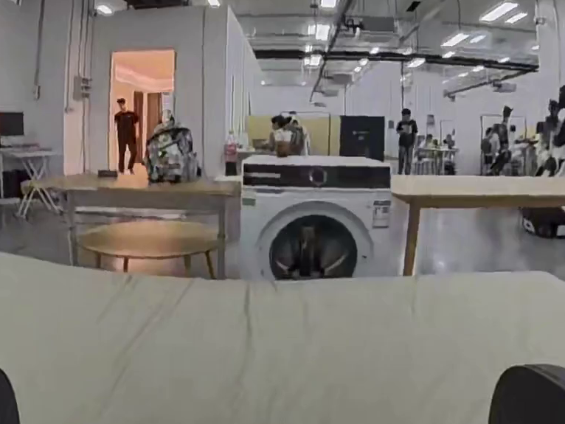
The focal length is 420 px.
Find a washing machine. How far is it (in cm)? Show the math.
Pixel: (313, 212)
Endpoints: (241, 217), (389, 217)
Size in the image = 389 − 241 = 148 px
True size ≈ 57.9 cm
Distance from the camera = focal length × true size ÷ size in the image = 420 × 57.9 ÷ 148 = 164.3 cm
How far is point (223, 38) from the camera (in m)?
6.627
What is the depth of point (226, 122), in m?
6.795
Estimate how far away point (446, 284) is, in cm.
99.2
